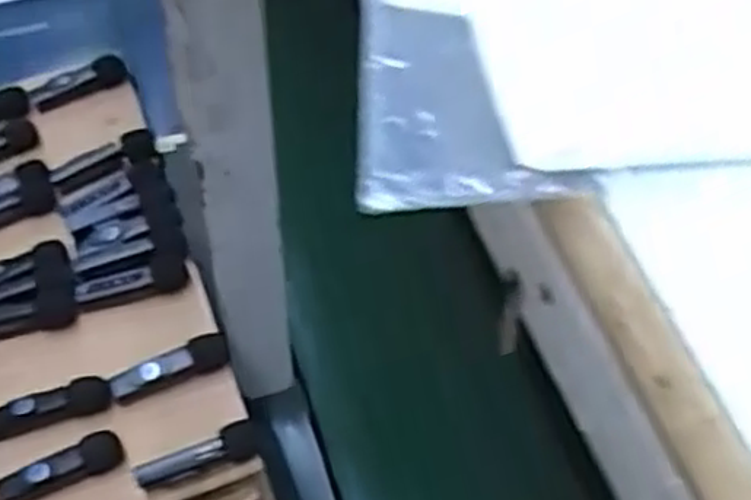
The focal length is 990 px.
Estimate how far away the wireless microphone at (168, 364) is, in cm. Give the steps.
Edge pixels: (110, 390), (227, 347)
Physical span across the view: about 6.8 cm
Apparent span = sqrt((227 - 110)^2 + (390 - 347)^2) = 125 px
Distance = focal length * physical span / apparent span = 990 * 6.8 / 125 = 53.9 cm
